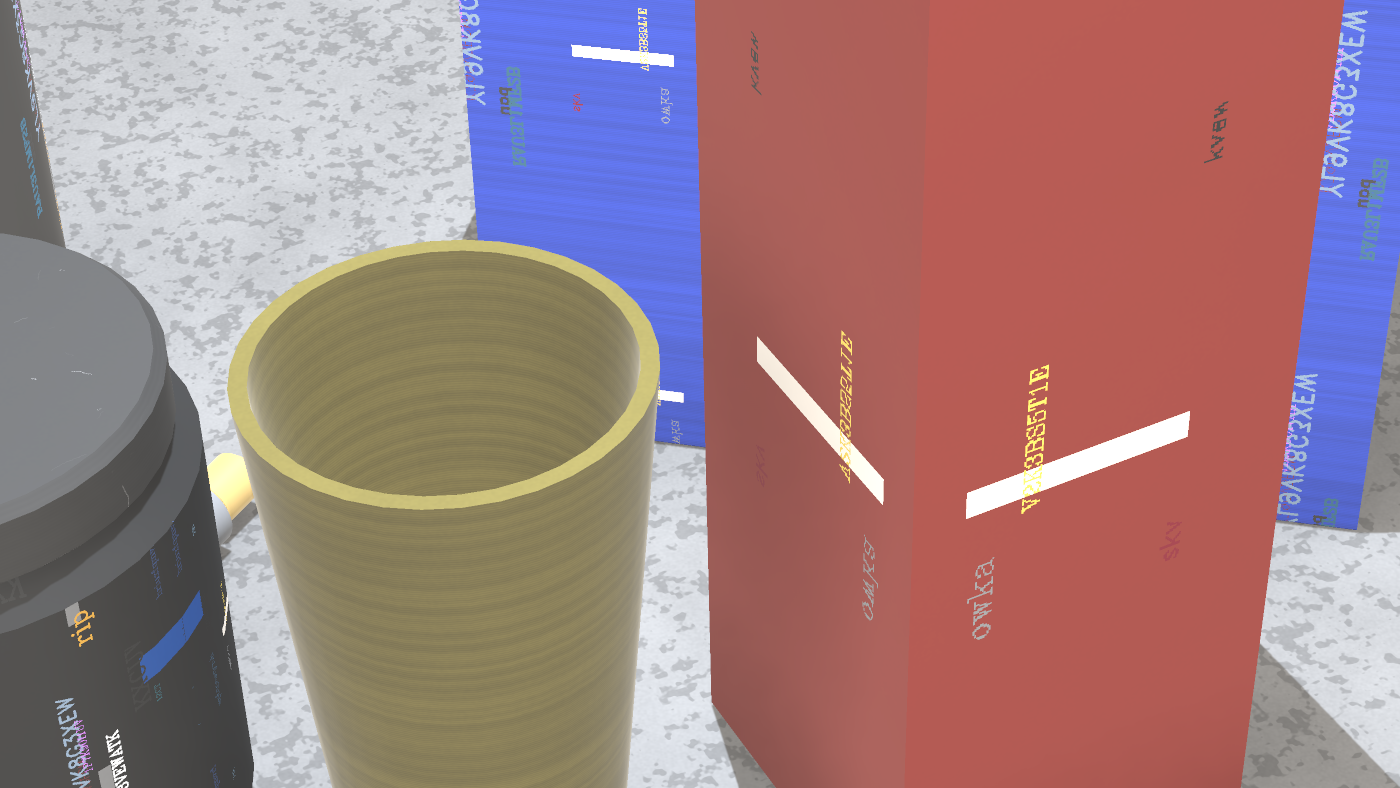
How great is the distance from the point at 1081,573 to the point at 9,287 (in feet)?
0.597

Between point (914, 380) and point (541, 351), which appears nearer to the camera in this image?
point (914, 380)

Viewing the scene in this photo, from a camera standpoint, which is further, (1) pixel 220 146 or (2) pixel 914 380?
(1) pixel 220 146

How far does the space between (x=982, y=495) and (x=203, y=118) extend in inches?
12.53

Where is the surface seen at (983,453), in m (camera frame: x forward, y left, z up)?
(0.461, -0.043, -0.009)

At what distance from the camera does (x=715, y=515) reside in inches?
21.22

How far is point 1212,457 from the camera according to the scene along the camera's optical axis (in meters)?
0.488

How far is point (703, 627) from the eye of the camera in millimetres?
589

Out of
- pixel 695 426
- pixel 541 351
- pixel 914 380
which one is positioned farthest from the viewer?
pixel 695 426

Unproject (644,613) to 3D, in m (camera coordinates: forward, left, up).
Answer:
(0.592, 0.011, -0.042)

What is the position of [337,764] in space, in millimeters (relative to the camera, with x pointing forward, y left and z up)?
(504, 60, -61)

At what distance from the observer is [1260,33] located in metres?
0.438

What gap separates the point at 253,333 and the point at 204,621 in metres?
0.057

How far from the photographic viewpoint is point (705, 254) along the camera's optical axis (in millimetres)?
505

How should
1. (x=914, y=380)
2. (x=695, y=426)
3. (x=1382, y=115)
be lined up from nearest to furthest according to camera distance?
(x=914, y=380) < (x=1382, y=115) < (x=695, y=426)

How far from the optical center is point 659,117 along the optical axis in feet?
1.904

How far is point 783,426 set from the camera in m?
0.497

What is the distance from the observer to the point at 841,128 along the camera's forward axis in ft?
1.450

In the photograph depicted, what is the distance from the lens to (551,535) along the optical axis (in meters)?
0.458

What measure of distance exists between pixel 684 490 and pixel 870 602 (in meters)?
0.137

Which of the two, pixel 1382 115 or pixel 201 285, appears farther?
pixel 201 285

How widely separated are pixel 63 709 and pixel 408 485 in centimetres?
7.0

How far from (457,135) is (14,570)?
0.271 meters
